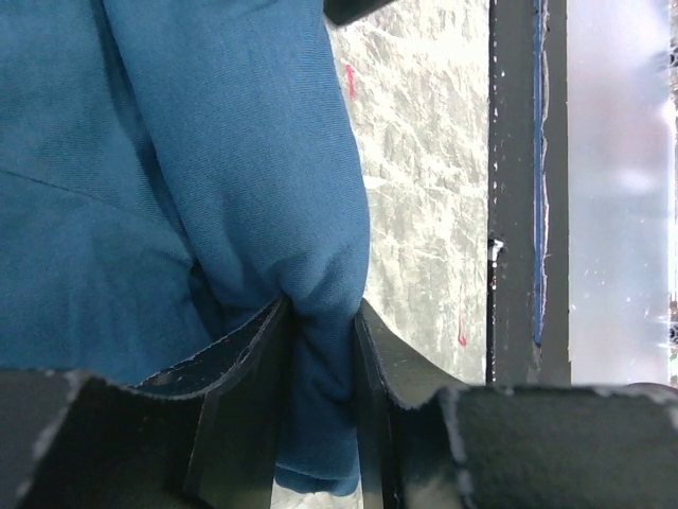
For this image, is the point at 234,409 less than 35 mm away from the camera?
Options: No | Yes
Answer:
No
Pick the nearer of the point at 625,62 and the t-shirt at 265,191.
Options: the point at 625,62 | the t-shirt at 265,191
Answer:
the t-shirt at 265,191
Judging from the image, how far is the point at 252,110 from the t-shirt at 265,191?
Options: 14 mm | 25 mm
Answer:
25 mm
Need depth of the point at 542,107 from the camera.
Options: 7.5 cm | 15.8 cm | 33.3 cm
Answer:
33.3 cm
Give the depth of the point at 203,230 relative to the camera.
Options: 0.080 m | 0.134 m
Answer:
0.134 m
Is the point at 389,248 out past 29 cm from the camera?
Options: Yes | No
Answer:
No
